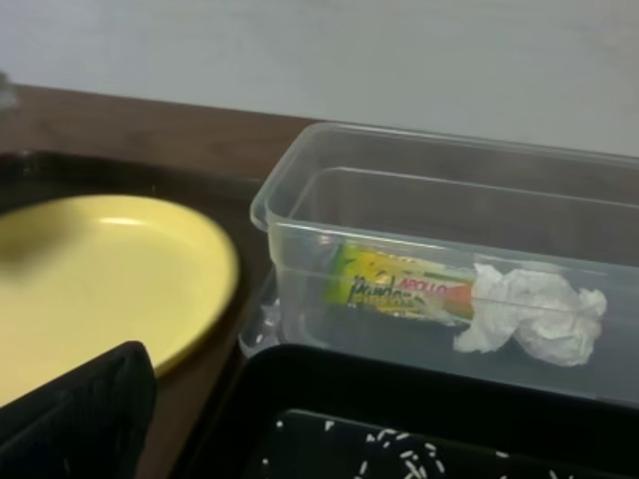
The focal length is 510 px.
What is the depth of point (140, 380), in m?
0.093
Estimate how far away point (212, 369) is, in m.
0.288
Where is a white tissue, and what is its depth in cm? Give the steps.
Location: (529, 308)
Edges: (473, 308), (599, 324)
Apparent size = √((599 - 473)² + (324 - 308)²) = 127 px
Actual size ≈ 6.5 cm
Depth = focal length × actual size / apparent size = 510 × 6.5 / 127 = 26.1 cm
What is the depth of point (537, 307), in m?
0.258
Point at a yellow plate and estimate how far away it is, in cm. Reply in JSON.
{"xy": [104, 271], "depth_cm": 35.0}
